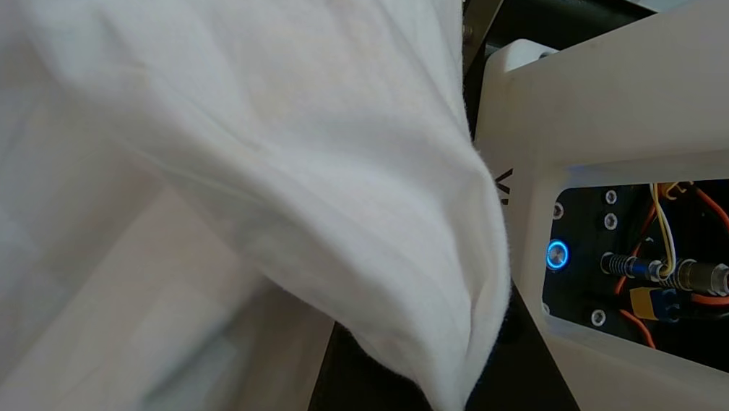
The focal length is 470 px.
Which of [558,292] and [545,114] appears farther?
[558,292]

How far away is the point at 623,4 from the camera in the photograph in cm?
25.1

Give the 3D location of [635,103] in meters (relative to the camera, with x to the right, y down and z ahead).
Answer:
(0.094, -0.035, 0.160)

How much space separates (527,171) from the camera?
0.658 feet

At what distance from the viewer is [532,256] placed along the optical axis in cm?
19.5

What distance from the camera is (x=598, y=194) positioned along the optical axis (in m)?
0.275

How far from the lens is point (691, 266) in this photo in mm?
244

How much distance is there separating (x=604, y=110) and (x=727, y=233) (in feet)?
0.479

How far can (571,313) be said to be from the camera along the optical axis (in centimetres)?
26.6

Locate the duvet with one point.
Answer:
(289, 132)

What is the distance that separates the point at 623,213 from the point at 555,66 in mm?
128

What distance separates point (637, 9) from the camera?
0.254 metres

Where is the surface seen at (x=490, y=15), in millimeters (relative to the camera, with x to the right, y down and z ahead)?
(67, -100, 248)

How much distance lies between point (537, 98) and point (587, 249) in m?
0.114

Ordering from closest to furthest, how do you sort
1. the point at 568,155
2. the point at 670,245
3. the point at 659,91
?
the point at 659,91 → the point at 568,155 → the point at 670,245

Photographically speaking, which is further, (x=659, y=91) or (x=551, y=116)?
(x=551, y=116)

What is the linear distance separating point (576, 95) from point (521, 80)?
0.116 ft

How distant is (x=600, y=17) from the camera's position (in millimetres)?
250
